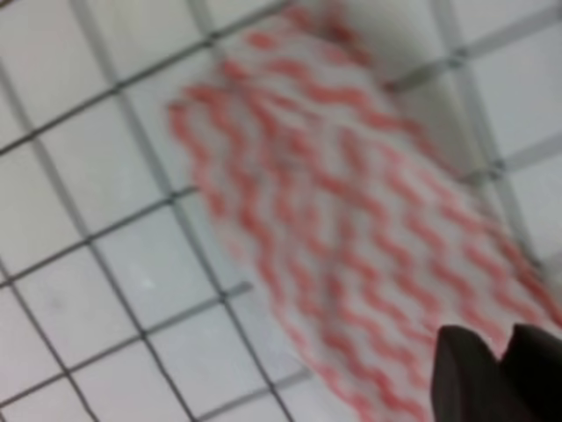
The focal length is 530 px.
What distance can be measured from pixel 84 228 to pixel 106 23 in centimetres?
8.2

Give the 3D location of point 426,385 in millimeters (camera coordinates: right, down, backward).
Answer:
(65, 67, -227)

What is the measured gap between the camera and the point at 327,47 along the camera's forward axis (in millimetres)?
198

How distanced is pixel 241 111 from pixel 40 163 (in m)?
0.09

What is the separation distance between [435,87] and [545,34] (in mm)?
43

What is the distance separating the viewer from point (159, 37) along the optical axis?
20.5 cm

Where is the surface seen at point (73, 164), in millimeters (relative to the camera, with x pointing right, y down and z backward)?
(-81, -25, -220)

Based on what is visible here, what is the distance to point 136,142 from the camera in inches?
8.49

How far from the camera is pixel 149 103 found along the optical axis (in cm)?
21.2

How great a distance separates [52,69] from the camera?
0.21 meters

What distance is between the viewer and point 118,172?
0.720 feet

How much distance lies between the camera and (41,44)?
8.21 inches

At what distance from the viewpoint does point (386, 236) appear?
21.3 cm

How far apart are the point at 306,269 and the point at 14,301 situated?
0.13 m

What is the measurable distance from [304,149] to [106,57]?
0.277ft

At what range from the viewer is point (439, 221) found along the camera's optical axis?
0.21 metres

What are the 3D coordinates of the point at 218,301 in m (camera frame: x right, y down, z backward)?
(-0.023, 0.032, -0.230)

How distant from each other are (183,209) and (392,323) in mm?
99
